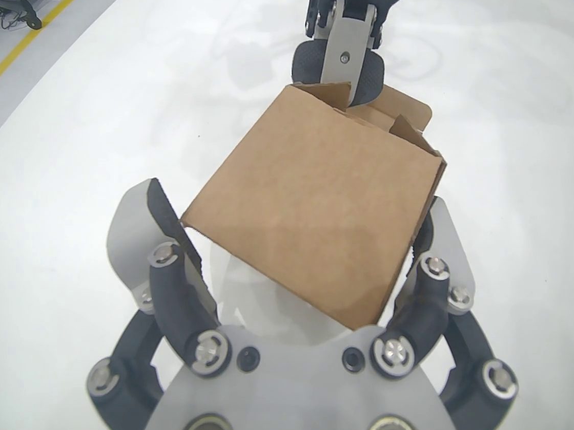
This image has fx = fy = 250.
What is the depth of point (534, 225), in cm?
17.9
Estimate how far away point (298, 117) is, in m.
0.115
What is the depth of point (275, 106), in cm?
11.8
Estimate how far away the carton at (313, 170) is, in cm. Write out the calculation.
Real size ~ 8.4 cm
Edges: (249, 130), (415, 234)
Size in the image = sqrt((415 - 249)**2 + (234 - 130)**2) = 196 px
Depth = focal length * real size / size in the image = 250 * 8.4 / 196 = 10.7 cm
